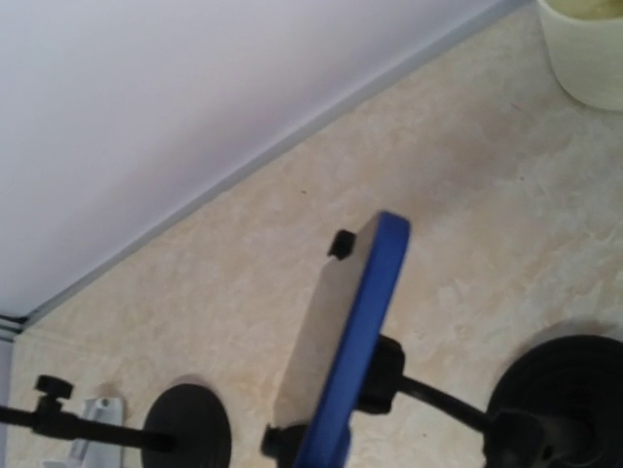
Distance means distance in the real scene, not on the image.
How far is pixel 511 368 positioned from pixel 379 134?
226mm

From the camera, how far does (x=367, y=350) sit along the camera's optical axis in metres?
0.101

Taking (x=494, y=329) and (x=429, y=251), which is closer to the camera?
(x=494, y=329)

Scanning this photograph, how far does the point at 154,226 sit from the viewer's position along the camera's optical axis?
60.8 cm

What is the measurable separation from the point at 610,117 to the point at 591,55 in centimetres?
5.6

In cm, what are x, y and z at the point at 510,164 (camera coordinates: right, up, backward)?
(14.4, 4.9, -33.4)

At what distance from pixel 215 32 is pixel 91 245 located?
0.365 meters

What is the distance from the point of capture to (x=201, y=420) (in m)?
0.410

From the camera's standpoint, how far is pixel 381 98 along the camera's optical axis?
0.432 metres

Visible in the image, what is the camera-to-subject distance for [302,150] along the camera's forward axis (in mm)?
471

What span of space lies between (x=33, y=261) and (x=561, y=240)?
646 millimetres

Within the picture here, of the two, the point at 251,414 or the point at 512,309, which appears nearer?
the point at 512,309

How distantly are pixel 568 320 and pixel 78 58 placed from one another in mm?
424

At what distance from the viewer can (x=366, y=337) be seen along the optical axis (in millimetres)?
101

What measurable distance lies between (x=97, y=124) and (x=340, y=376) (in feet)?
1.441

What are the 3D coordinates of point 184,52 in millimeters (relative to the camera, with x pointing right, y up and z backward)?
(-106, 157, -408)

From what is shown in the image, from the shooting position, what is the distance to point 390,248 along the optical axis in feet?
0.348

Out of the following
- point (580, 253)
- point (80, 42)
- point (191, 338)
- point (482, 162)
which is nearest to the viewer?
point (580, 253)

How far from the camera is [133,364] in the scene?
20.44 inches

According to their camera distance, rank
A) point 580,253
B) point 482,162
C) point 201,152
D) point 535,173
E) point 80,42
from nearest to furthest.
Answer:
1. point 580,253
2. point 535,173
3. point 482,162
4. point 80,42
5. point 201,152

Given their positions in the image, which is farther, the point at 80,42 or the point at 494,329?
the point at 80,42

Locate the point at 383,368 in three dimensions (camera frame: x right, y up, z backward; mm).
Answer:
(27, -47, -169)

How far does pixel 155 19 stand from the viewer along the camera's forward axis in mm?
376
